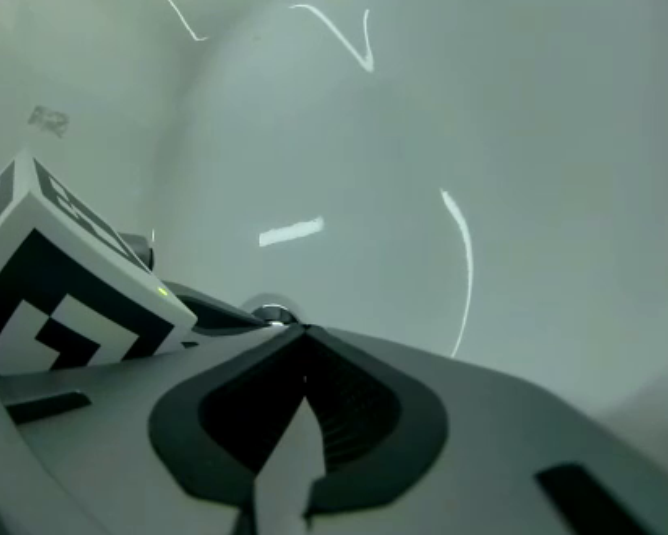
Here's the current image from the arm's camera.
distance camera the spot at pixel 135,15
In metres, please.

0.237

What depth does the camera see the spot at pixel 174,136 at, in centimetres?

32.3

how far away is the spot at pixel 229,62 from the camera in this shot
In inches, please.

12.6

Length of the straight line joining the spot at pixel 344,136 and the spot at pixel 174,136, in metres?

0.321

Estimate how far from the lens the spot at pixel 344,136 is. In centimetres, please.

20.7

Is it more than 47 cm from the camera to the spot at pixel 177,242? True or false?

false

